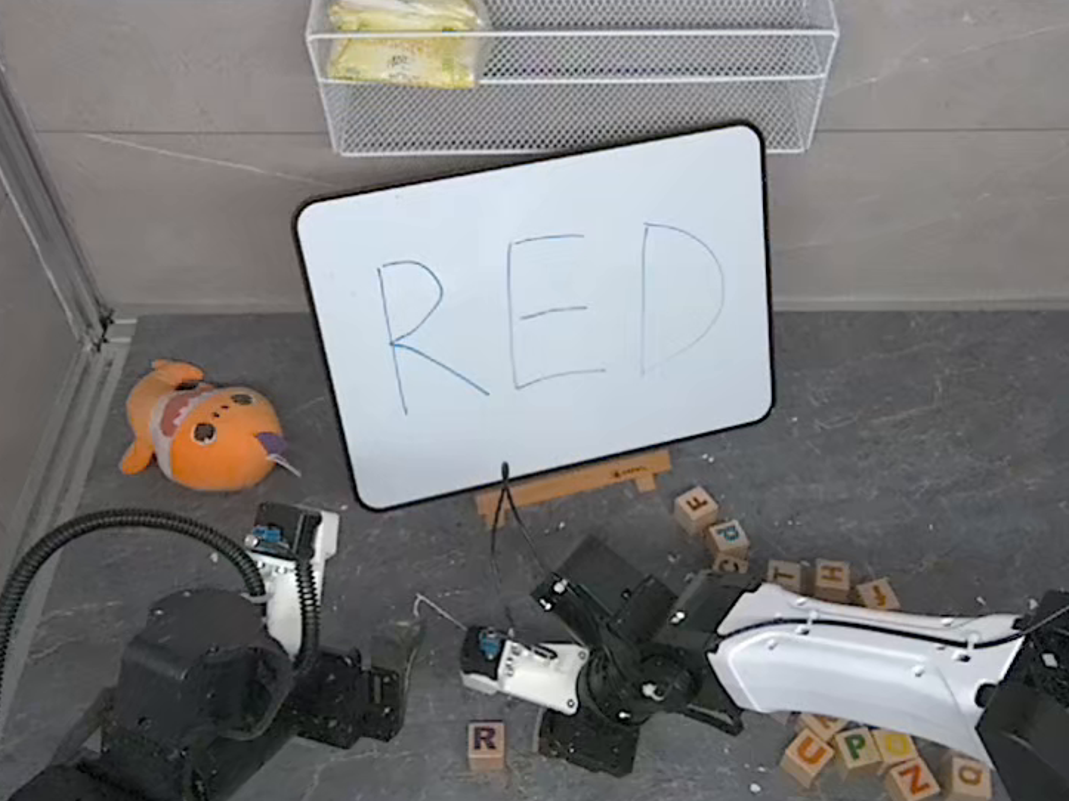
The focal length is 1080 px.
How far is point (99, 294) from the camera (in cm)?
125.1
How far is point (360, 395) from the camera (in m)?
0.952
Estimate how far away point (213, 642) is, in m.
0.528
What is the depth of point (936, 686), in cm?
52.6
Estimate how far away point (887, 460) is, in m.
1.105
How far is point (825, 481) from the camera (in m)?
1.089
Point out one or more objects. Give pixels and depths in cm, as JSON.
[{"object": "wooden block purple R", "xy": [490, 744], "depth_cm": 88.2}, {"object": "white dry-erase board", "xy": [500, 324], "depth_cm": 95.3}, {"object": "wooden block letter U", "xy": [808, 755], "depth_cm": 87.5}, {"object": "orange plush toy", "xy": [213, 438], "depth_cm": 101.5}, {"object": "wooden easel stand", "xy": [643, 473], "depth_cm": 103.8}]
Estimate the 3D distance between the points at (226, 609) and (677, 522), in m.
0.572
